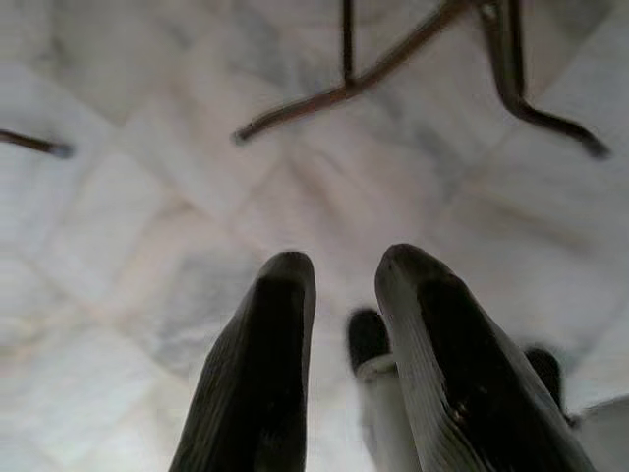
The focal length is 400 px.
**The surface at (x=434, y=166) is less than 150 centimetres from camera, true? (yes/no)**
yes

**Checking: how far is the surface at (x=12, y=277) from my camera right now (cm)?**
75.0 centimetres

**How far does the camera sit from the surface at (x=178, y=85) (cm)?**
80.8 centimetres

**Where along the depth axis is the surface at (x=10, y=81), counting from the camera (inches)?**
32.4 inches

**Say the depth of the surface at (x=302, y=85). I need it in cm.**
78.0 centimetres

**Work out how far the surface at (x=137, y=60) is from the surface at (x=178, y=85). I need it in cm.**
10.6 centimetres

